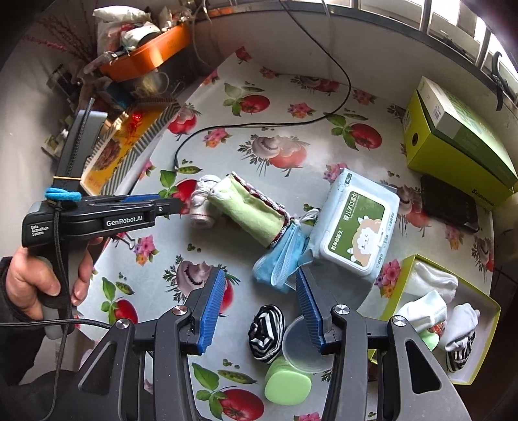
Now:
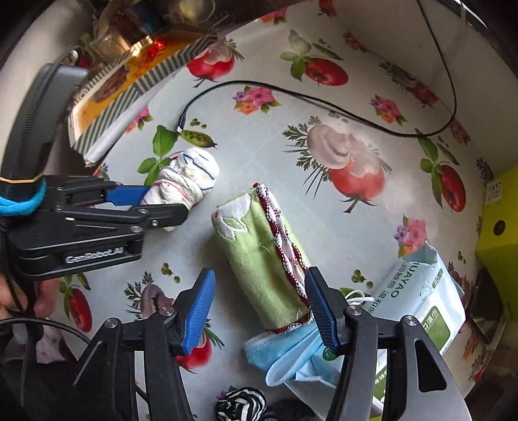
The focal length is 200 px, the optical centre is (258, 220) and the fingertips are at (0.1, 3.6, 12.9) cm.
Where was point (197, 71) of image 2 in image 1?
[175, 130]
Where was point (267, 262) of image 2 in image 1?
[251, 203]
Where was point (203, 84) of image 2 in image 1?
[181, 137]
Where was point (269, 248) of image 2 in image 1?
[249, 197]
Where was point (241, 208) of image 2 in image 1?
[227, 184]
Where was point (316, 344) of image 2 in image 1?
[293, 243]
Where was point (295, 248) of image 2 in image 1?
[263, 193]
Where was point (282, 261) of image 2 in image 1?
[259, 197]
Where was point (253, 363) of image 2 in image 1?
[260, 279]
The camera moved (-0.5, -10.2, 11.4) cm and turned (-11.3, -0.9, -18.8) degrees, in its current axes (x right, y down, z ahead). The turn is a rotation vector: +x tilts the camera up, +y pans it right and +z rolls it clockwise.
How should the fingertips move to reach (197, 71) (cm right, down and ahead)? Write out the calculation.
Same point in image 1: (175, 130)
Lens distortion: too large to triangulate
Depth by eye ≈ 20.9 cm
Right of the camera ≈ -8.3 cm
Down from the camera ≈ -20.4 cm
From the fingertips = (right, down, depth) - fingertips = (-8.3, -20.4, 20.9) - (0.1, 3.6, 12.9) = (-8.4, -24.0, 8.0) cm
Between the fingers? no
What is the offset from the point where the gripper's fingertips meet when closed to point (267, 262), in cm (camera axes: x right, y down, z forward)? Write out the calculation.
Same point in image 1: (251, 203)
Lens distortion: small
With the camera's turn undone = (251, 203) rotated by (11.3, 0.9, 18.8) degrees = (267, 162)
Disparity in y = 162 - 262 = -100 px
Pixels from centre = 162 - 220 = -58 px
Depth = (focal length × move down - pixels from centre × move ahead) / disparity = (200 × (-10.2) - (-58) × 11.4) / (-100) = (-2040 - (-661.2)) / (-100) = -1378.8 / (-100) = 13.8 cm
Right of the camera = (x - centre x) × depth / focal length = (267 - 258) × 13.8 / 200 = 0.6 cm
Down from the camera = (y - centre y) × depth / focal length = (262 - 220) × 13.8 / 200 = 2.9 cm
From the fingertips = (right, down, depth) - fingertips = (0.6, 2.9, 13.8) - (0.1, 3.6, 12.9) = (0.5, -0.7, 0.9) cm
Between the fingers? maybe
